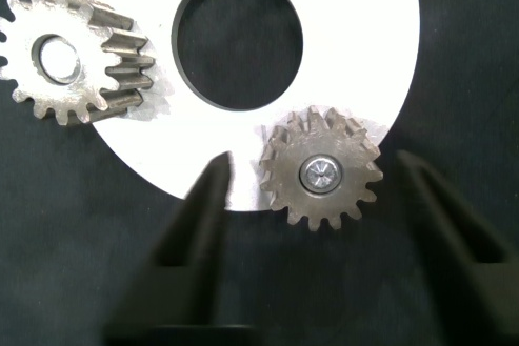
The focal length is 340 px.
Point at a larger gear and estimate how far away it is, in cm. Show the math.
Location: (321, 171)
Endpoints: (265, 151), (367, 184)
Apparent span = √((367 - 265)² + (184 - 151)²) = 107 px
True span ≈ 3.8 cm
Distance = focal length × true span / apparent span = 340 × 3.8 / 107 = 12.1 cm
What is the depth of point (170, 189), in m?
0.15
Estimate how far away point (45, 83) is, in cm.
11.2
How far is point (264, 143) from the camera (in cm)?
14.0
